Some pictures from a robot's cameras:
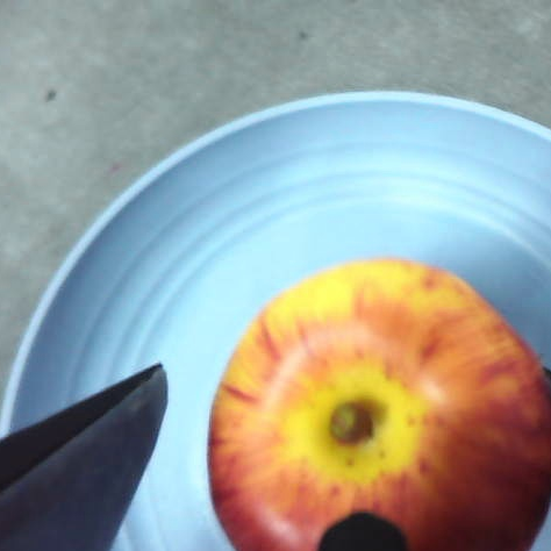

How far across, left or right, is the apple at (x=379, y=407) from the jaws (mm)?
right by 5 mm

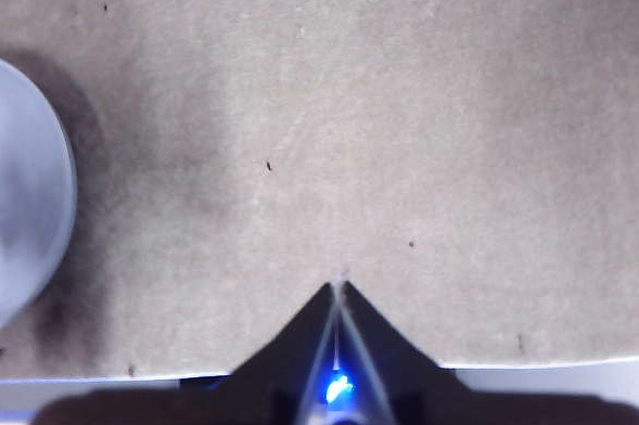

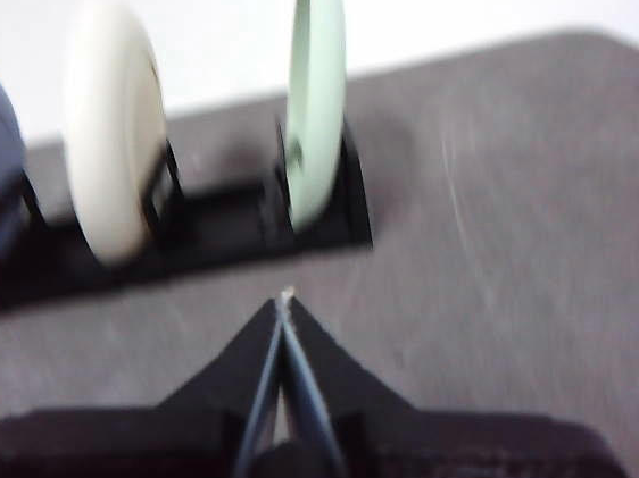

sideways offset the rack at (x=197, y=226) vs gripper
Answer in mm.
left by 80 mm

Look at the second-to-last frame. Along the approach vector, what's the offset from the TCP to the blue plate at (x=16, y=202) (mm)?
about 210 mm

